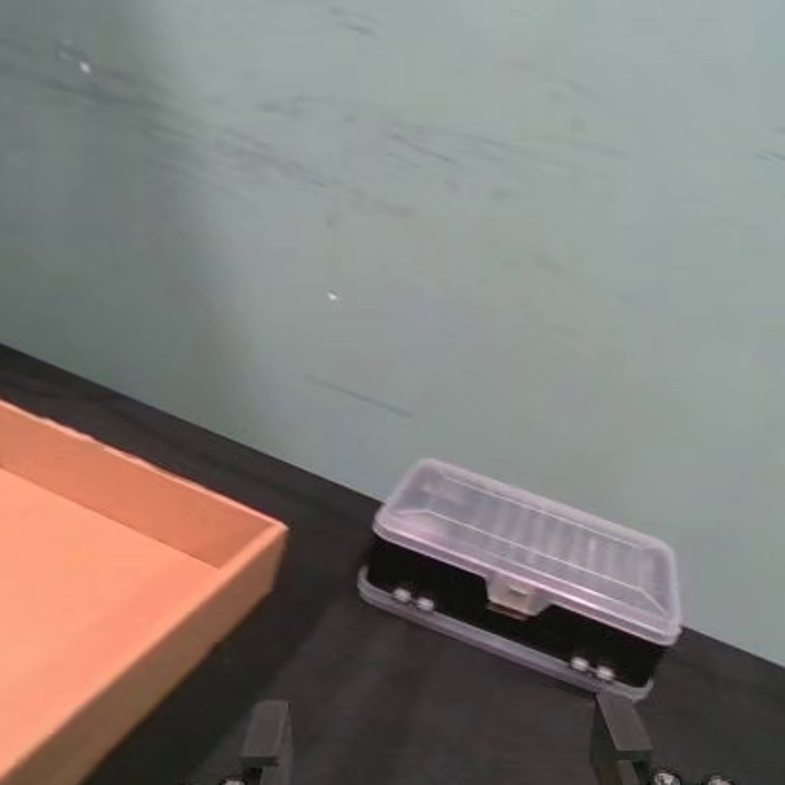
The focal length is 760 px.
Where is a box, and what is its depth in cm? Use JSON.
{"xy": [543, 583], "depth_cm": 36.3}
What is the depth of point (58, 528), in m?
0.375
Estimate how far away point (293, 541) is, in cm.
42.1
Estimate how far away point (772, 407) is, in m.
0.622
